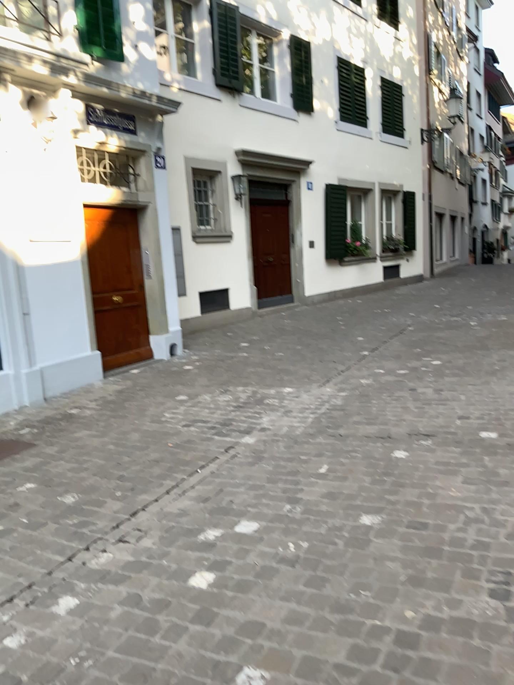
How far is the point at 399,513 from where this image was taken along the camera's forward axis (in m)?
2.63

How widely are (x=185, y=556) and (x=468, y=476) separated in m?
1.50

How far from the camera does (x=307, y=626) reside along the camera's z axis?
6.31 ft

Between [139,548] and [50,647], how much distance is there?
64 centimetres

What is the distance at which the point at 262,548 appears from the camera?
2459mm

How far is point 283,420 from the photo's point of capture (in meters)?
4.25

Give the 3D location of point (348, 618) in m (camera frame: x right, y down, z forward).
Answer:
(0.31, 0.96, 1.94)

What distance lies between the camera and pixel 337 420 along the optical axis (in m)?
4.14

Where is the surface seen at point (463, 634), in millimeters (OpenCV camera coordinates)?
(654, 944, 1803)

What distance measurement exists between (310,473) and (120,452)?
4.42ft

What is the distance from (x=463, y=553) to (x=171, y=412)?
2.81 metres

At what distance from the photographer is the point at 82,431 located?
14.0 feet

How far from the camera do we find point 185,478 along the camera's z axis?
3305 mm

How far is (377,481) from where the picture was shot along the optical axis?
118 inches

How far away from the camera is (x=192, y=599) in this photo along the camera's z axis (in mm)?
2135

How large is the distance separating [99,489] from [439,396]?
266cm

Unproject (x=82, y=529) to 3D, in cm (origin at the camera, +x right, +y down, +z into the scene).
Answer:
(-84, 95, 278)
